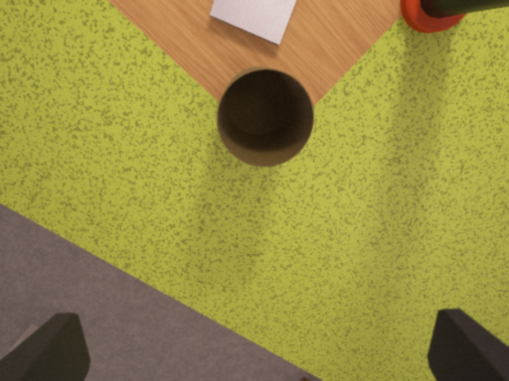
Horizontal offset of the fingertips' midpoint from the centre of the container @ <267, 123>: 0.8 inches
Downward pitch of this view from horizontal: 68°
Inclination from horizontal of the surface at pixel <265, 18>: 0°
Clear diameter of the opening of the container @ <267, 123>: 3.7 inches
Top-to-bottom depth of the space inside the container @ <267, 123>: 6.1 inches
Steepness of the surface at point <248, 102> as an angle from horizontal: 0°
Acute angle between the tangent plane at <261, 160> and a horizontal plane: 90°
